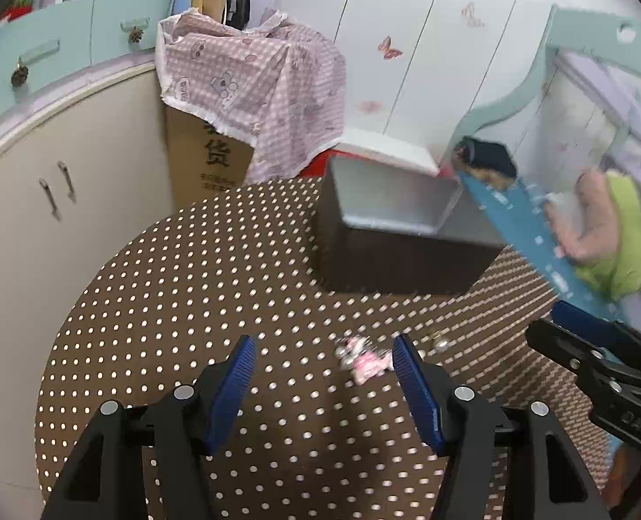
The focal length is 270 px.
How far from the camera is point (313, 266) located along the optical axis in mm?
228

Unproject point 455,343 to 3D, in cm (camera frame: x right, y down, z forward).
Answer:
(11.1, 6.8, 20.0)

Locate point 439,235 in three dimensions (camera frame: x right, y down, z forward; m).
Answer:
(0.081, -0.017, 0.176)

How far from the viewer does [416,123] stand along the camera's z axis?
1343 mm

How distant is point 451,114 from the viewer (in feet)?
4.100

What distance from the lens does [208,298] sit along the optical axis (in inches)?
7.41

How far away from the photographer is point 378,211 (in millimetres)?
179

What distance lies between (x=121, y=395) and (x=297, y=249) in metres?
0.182

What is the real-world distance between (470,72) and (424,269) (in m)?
1.492

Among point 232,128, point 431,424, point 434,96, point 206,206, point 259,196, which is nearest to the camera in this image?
point 431,424

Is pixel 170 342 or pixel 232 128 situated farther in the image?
pixel 232 128

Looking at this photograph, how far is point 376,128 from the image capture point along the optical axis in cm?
141.1

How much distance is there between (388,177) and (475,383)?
18.4 centimetres

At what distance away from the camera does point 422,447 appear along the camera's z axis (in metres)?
0.140

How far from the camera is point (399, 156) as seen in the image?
1.227m

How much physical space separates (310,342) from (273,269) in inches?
2.68

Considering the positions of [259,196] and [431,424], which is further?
[259,196]

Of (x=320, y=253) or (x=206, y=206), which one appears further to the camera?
(x=206, y=206)

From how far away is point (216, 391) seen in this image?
0.244ft

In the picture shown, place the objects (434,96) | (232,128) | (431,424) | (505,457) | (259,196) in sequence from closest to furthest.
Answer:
(431,424) → (505,457) → (259,196) → (232,128) → (434,96)

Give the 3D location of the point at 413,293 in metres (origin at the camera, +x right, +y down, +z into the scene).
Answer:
(0.079, 0.029, 0.225)

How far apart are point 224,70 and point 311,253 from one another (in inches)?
28.32

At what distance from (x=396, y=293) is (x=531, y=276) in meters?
0.225
